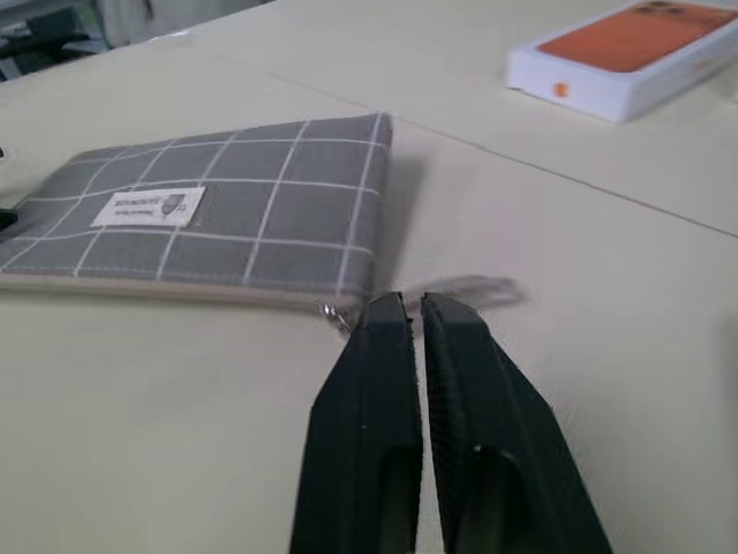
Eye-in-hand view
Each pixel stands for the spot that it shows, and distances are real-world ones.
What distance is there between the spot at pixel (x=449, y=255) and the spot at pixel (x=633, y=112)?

17.9 centimetres

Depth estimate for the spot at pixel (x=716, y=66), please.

30.6 centimetres

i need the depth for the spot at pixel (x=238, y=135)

24.7 centimetres

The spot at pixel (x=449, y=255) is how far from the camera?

19.9 centimetres

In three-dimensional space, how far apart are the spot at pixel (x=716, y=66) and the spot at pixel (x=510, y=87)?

13.8 centimetres

